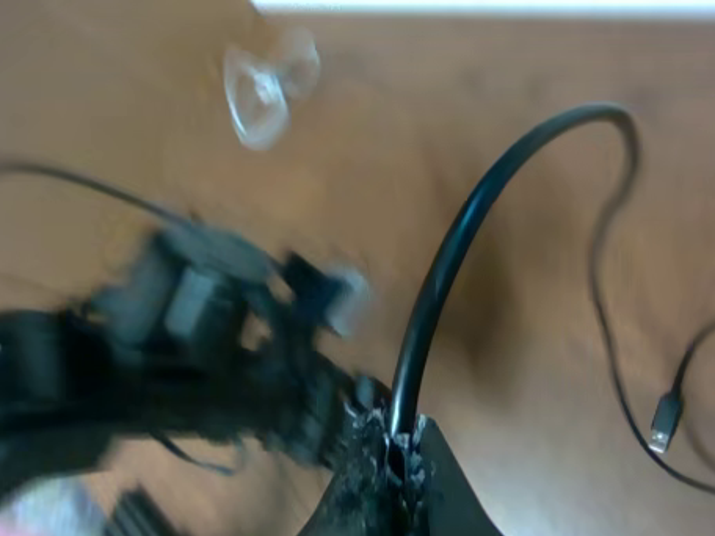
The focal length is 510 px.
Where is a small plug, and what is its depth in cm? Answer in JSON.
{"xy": [668, 406], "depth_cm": 38.8}
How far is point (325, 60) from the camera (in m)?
0.757
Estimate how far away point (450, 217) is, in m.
0.549
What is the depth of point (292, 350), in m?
0.339
